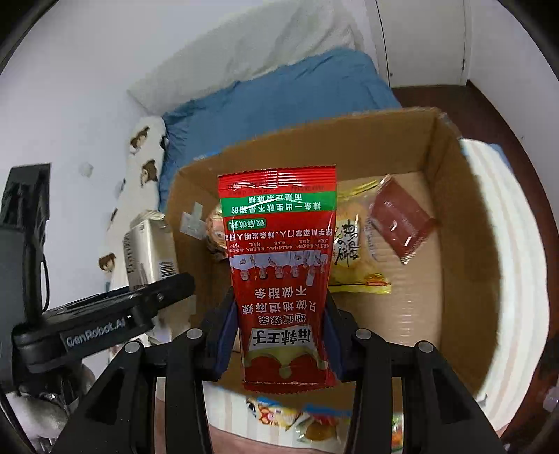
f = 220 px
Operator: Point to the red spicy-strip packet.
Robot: (x=280, y=265)
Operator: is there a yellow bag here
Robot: Yes
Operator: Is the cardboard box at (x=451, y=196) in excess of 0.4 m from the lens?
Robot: No
